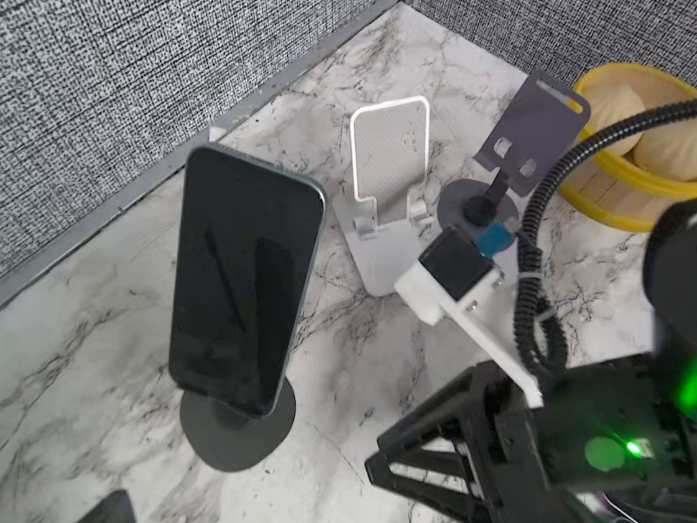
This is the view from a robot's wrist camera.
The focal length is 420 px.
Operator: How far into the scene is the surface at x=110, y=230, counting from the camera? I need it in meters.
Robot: 0.376 m
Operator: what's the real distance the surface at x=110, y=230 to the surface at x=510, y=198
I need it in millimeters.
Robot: 394 mm
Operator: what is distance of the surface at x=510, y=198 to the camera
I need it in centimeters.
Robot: 44.5 cm
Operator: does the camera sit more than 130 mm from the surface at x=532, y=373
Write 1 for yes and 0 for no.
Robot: 1
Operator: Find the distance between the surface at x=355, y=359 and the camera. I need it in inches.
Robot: 13.5 in
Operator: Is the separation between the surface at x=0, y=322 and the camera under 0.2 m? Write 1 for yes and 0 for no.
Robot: 0
